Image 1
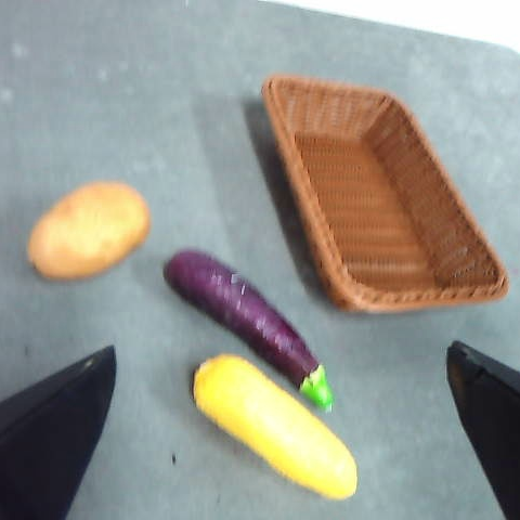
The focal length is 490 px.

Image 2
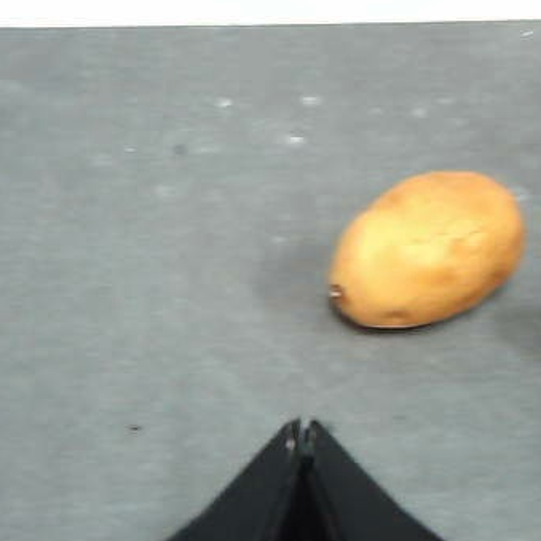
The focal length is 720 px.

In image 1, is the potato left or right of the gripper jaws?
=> left
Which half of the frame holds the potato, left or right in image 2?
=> right
